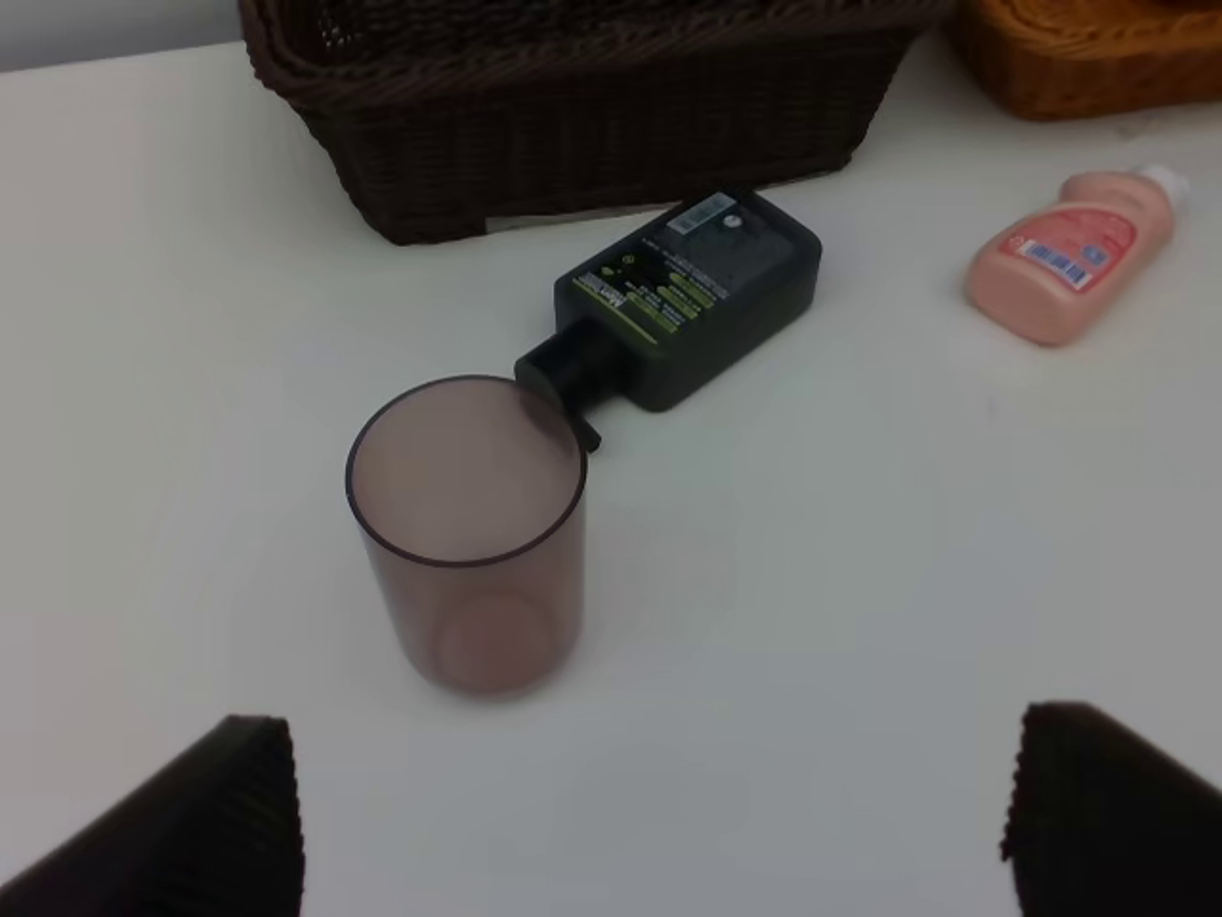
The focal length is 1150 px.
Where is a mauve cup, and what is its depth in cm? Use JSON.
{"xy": [468, 526], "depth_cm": 38.8}
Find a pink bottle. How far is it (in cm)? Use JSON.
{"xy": [1060, 258], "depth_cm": 47.9}
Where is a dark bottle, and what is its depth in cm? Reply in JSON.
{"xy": [678, 295], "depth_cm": 45.8}
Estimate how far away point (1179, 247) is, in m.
0.538
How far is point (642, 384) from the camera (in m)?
0.458
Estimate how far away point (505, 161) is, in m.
0.499
